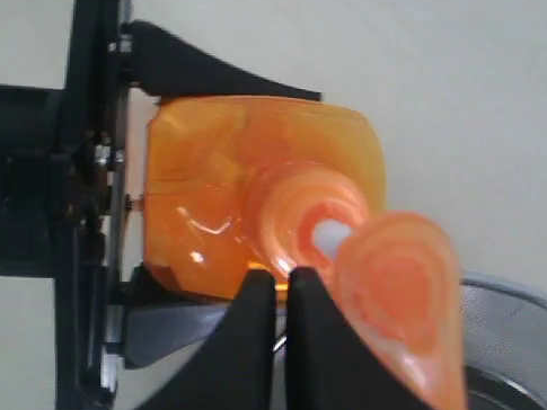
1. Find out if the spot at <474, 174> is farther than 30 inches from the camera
No.
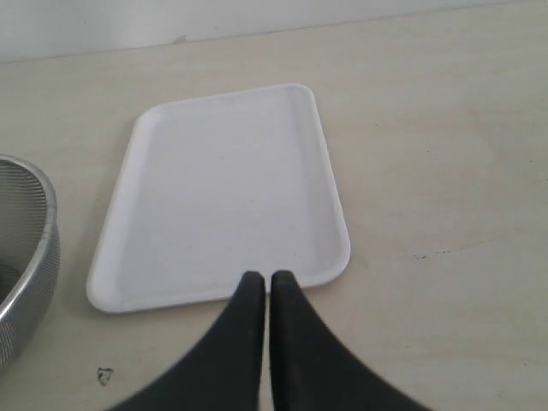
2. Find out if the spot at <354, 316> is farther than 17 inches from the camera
No.
